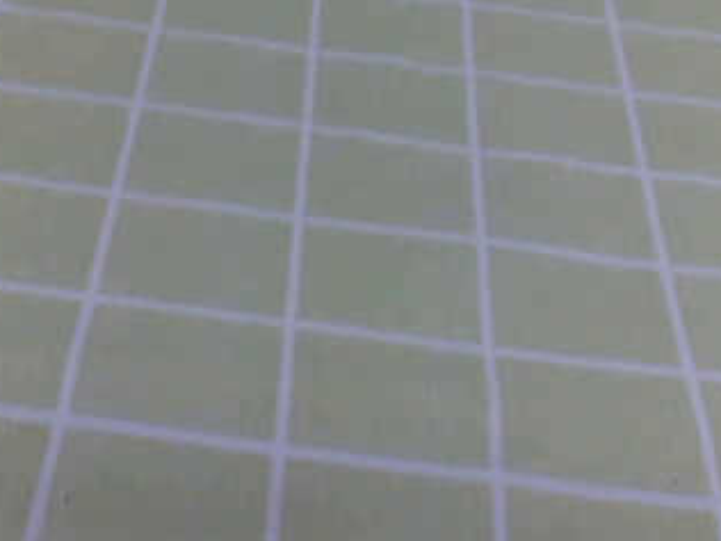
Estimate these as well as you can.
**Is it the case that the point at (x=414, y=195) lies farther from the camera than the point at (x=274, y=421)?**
Yes

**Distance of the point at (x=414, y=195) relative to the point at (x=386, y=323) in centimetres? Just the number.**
4.8

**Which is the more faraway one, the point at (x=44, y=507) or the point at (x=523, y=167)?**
point at (x=523, y=167)

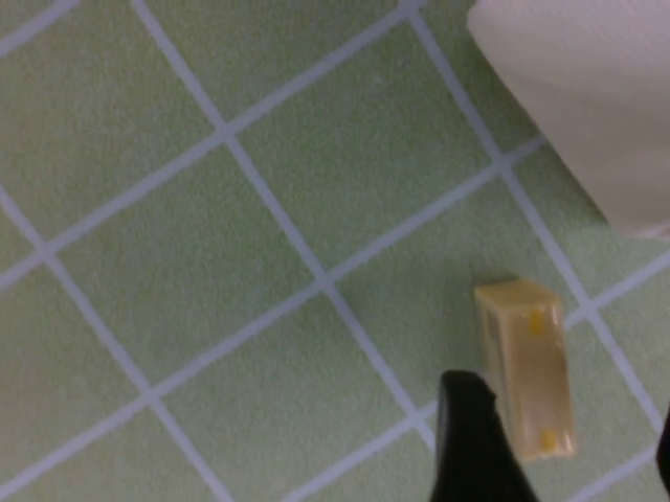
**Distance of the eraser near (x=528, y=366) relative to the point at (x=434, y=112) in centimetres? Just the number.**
6.4

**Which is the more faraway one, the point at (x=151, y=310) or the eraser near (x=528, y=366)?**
point at (x=151, y=310)

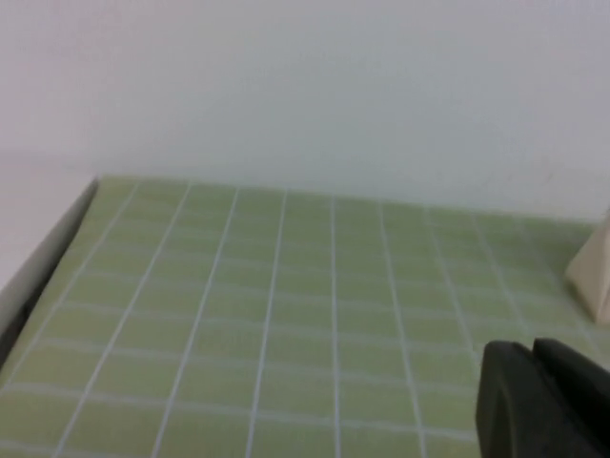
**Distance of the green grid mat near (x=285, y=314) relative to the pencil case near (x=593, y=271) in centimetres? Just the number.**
26.3

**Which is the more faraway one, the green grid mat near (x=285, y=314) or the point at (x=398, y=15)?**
point at (x=398, y=15)

